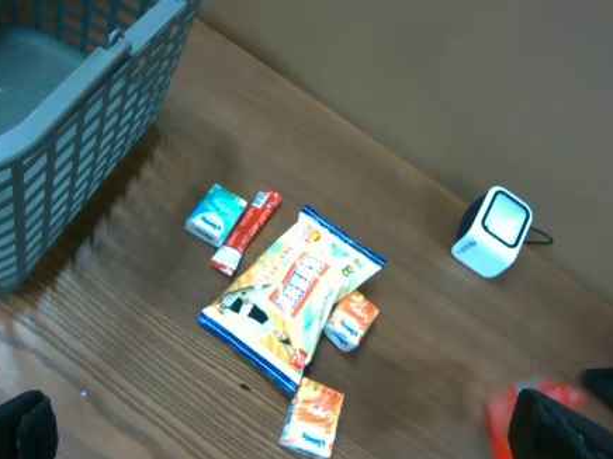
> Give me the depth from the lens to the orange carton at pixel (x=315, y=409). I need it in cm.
50.0 cm
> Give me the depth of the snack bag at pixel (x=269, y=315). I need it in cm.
53.8 cm
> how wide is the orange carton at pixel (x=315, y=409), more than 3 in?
nope
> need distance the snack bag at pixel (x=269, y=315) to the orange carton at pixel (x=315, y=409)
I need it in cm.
11.8 cm
